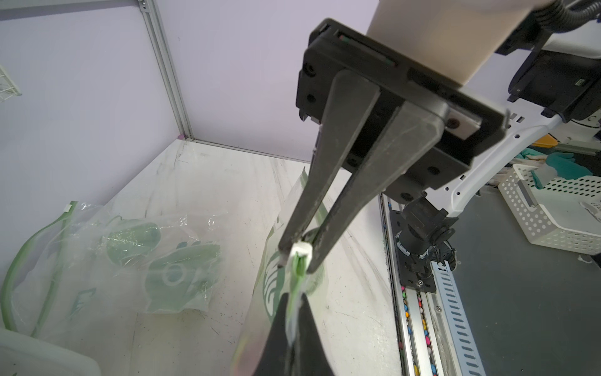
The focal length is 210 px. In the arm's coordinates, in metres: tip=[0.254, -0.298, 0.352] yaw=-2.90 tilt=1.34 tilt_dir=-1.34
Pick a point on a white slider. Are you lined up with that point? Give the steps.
White slider: pixel (301, 251)
Where the gripper would land, going straight down: (295, 305)
Offset right in the picture ≈ 0.001 m
Offset up in the picture ≈ 0.013 m
Picture right, in the arm's axes = (cos(yaw), sin(yaw)) = (cos(-2.90), sin(-2.90)) = (-0.971, -0.239)
Picture up, in the arm's axes = (-sin(yaw), cos(yaw)) = (0.239, -0.971)
Move = offset right * picture right + offset up * picture up = 0.001 * (-0.971, -0.239) + 0.013 * (0.239, -0.971) = (0.002, -0.013) m
Goal = tip + move = (0.254, -0.298) + (0.002, -0.013) = (0.256, -0.311) m
Length of the move = sqrt(0.002^2 + (-0.013)^2) = 0.013 m
Lined up (within 0.02 m)? 0.013 < 0.02, so yes
